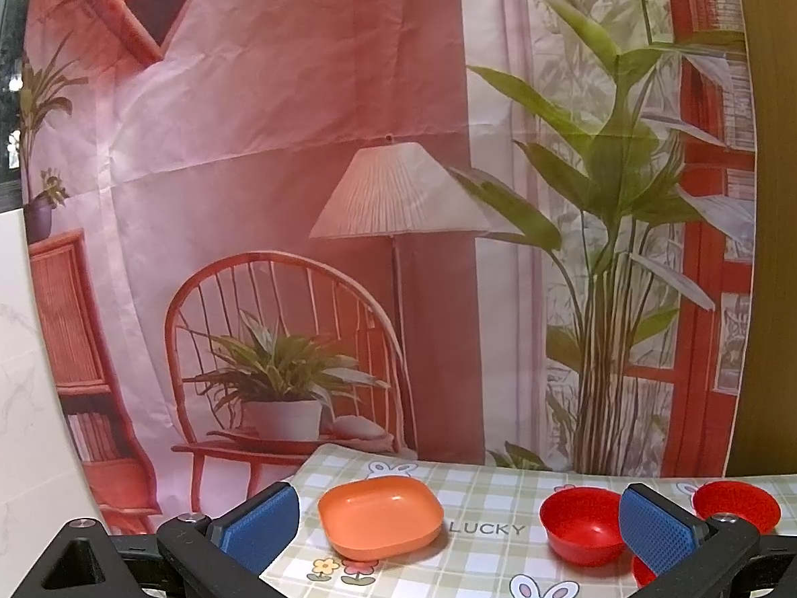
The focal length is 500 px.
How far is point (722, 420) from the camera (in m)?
0.682
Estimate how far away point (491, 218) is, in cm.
63.0
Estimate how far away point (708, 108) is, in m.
0.535
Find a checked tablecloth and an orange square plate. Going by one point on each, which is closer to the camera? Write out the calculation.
Checked tablecloth: at (467, 587), depth ~ 50.6 cm
Orange square plate: at (381, 525), depth ~ 60.4 cm
Compare the depths: 50.6 < 60.4
Closer: checked tablecloth
